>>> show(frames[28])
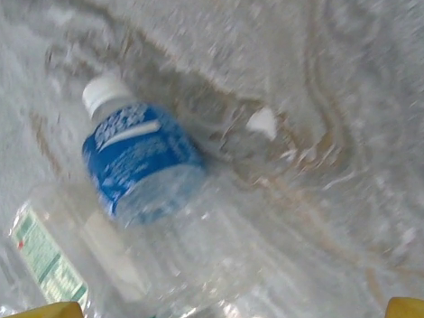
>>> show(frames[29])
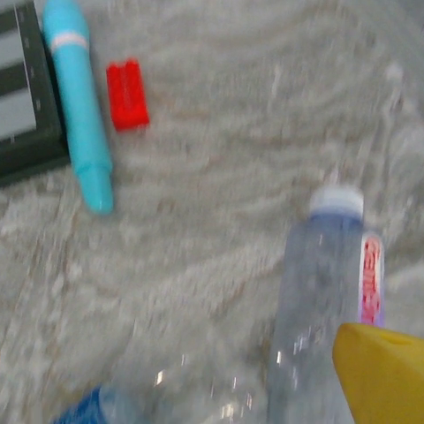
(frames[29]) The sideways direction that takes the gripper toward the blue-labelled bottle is right.
